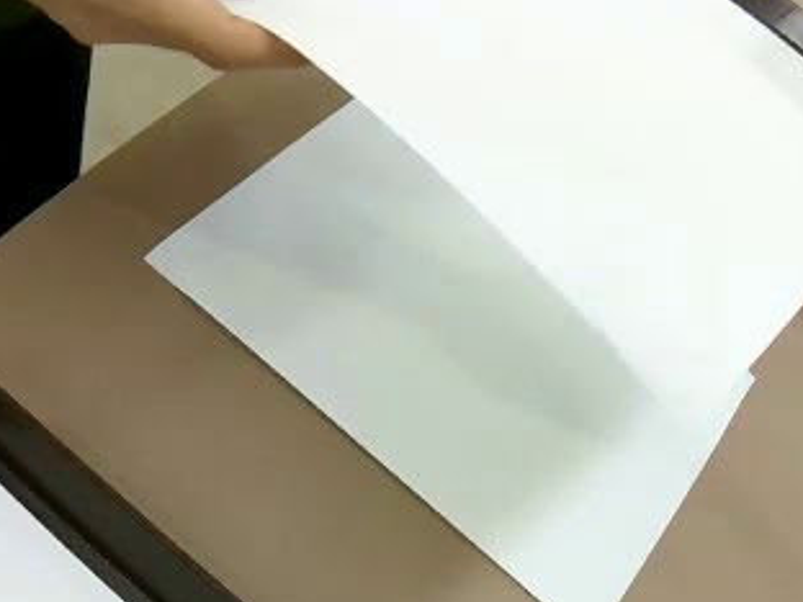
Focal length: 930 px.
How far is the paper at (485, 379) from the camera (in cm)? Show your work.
Real size ~ 29.7 cm
Opposite edges: (224, 197), (673, 511)
Size in the image = sqrt((673 - 224)**2 + (511 - 197)**2) = 548 px
Distance = focal length * real size / size in the image = 930 * 29.7 / 548 = 50.4 cm
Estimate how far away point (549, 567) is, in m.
0.441
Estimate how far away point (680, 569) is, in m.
0.455
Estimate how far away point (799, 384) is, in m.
0.527
